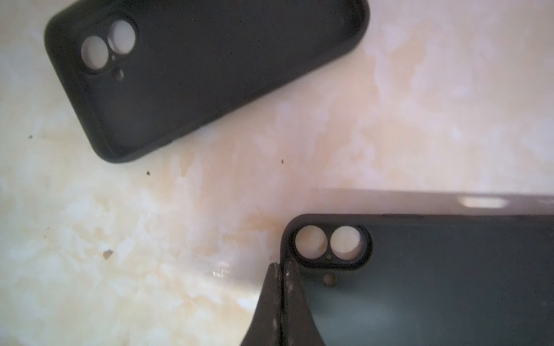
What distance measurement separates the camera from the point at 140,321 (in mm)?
112

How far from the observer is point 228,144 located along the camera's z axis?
0.10 metres

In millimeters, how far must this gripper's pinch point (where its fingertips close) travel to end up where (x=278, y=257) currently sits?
10

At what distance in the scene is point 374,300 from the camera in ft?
0.32

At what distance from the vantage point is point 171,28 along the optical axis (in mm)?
98

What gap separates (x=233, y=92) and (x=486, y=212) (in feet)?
0.44

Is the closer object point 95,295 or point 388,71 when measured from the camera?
point 388,71

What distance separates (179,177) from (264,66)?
70 millimetres

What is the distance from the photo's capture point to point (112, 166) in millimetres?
109

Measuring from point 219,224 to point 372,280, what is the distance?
8.2 cm

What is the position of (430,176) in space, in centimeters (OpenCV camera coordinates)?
(7.2, 0.5, 9.3)

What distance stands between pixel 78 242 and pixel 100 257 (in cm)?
1.6

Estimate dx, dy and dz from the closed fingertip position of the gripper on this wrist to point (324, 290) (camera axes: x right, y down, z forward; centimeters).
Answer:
(2.3, 0.9, 0.4)

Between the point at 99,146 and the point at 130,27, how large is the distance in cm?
6.0

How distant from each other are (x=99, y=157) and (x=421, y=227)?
6.83 inches

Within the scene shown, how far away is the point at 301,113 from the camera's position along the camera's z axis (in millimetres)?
97

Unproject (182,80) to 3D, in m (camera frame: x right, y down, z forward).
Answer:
(-0.050, -0.040, 0.099)

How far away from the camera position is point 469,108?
8.9cm

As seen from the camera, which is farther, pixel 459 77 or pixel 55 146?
pixel 55 146

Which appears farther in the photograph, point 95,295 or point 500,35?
point 95,295

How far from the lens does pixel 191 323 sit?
0.11 metres

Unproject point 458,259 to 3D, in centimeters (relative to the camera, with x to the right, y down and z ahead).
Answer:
(8.4, 4.2, 9.1)

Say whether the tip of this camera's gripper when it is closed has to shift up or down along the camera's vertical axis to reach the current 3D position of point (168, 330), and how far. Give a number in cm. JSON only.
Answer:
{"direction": "down", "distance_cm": 3.8}

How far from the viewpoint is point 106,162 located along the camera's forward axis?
0.11 meters

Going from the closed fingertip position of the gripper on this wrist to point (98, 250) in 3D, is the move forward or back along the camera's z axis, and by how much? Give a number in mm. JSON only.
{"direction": "forward", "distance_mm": 18}
